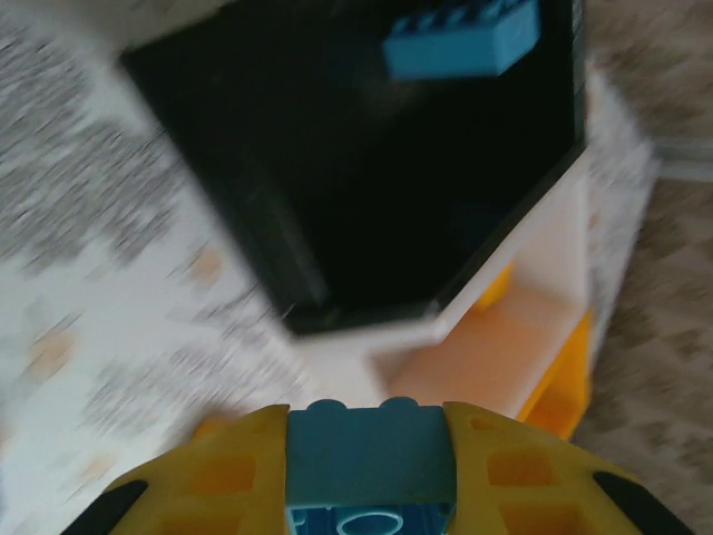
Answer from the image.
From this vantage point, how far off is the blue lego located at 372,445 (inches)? It's 3.0 inches away.
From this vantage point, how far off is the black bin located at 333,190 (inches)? It's 8.6 inches away.
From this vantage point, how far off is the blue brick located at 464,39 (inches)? It's 7.3 inches away.
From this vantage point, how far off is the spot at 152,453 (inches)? It's 7.4 inches away.
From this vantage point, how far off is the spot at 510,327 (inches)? It's 11.2 inches away.
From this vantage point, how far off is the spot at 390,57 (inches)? It's 8.5 inches away.
